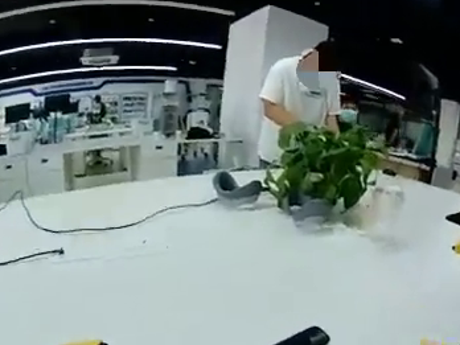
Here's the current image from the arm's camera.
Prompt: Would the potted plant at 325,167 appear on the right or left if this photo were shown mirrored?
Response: left

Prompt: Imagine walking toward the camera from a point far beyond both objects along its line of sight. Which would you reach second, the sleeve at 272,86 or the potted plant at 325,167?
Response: the potted plant

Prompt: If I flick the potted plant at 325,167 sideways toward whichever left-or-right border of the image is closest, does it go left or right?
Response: right

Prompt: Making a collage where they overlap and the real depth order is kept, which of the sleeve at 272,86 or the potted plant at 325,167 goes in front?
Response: the potted plant

